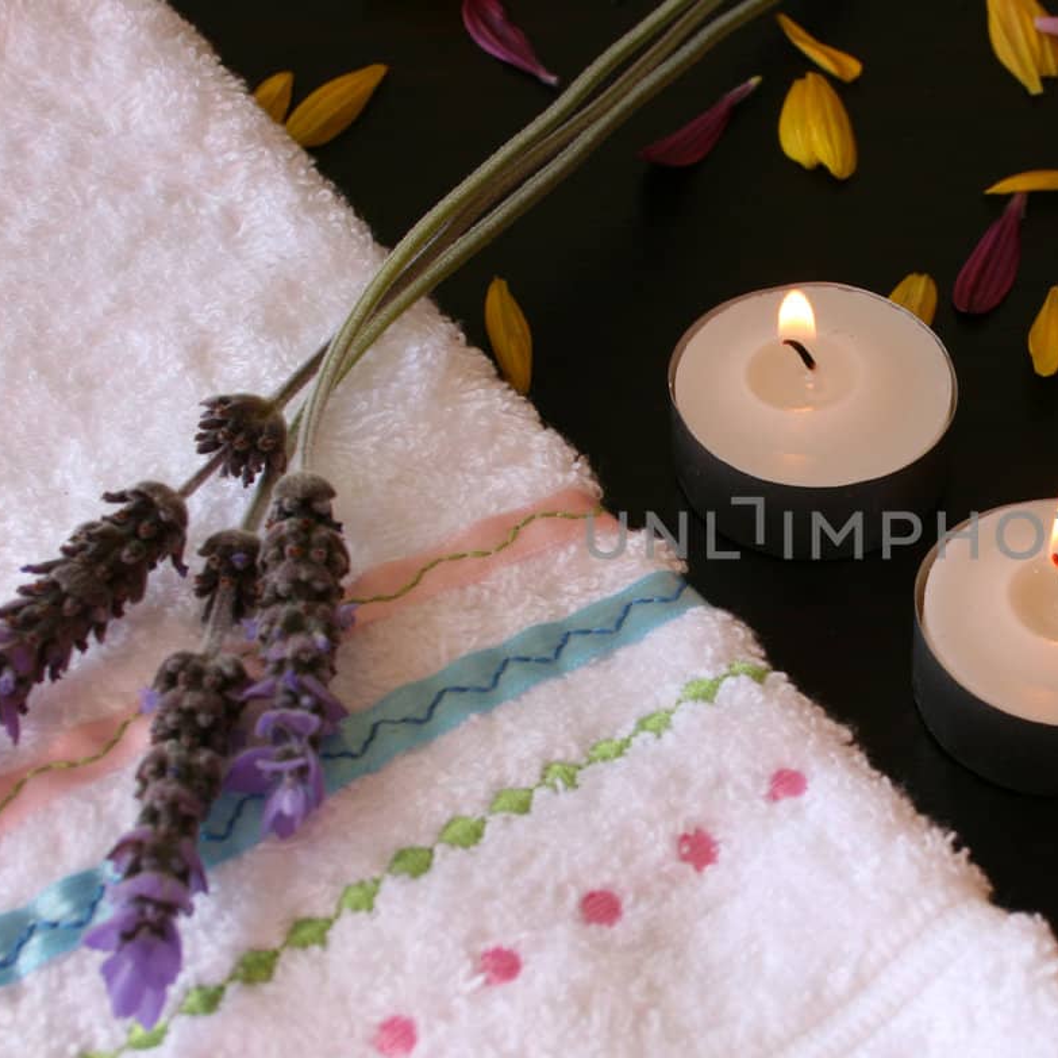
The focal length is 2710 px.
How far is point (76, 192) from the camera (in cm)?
36.6
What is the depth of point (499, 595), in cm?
33.3
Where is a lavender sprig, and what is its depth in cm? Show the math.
Position in the image: (168, 827)
Edges: (124, 1014), (211, 650)
Apparent size = sqrt((211 - 124)**2 + (1014 - 650)**2) = 374 px
Physical size ~ 4.0 cm
Distance from the camera = focal length * physical size / apparent size = 2710 * 4.0 / 374 = 29.0 cm
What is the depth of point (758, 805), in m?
0.31
